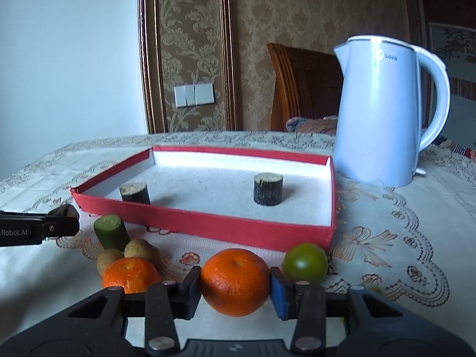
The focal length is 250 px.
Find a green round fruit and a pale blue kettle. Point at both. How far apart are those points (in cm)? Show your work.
Green round fruit: pixel (305, 263), depth ~ 16.8 cm
Pale blue kettle: pixel (387, 112), depth ~ 29.4 cm
Difference in the image plane ~ 24.8 cm
Depth difference = 29.4 - 16.8 = 12.6 cm
Straight-line distance = sqrt(difference in the image plane**2 + depth difference**2) = sqrt(24.8**2 + 12.6**2) = 27.8 cm
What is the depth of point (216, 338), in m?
0.15
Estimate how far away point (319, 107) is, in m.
1.21
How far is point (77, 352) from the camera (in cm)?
4.5
